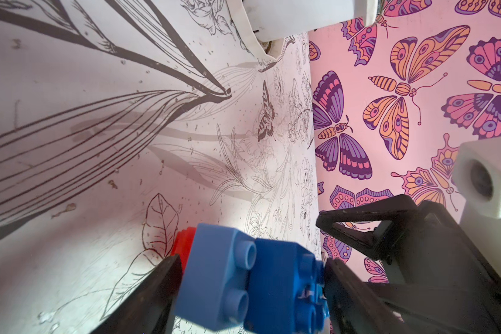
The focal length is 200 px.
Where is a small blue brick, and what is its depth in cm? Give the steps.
Pixel: (213, 298)
Opposite edges: (185, 269), (246, 285)
Size in pixels = √((246 - 185)² + (285 - 269)²) = 63 px
Physical size ≈ 2.4 cm
Depth = focal length · physical size / size in pixels = 200 · 2.4 / 63 = 7.6 cm
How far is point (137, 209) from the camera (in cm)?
12.6
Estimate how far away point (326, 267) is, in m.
0.096
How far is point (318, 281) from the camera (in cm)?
9.1
